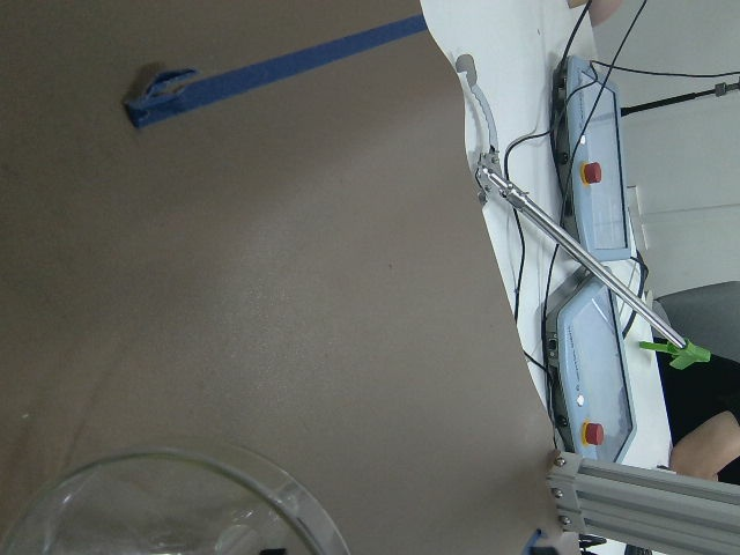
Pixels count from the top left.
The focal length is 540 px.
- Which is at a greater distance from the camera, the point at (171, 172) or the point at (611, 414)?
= point at (611, 414)
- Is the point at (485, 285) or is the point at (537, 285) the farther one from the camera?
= point at (537, 285)
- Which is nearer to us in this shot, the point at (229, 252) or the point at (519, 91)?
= point at (229, 252)
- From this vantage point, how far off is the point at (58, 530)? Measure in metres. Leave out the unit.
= 0.180
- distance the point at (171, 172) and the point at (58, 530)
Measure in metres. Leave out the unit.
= 0.136
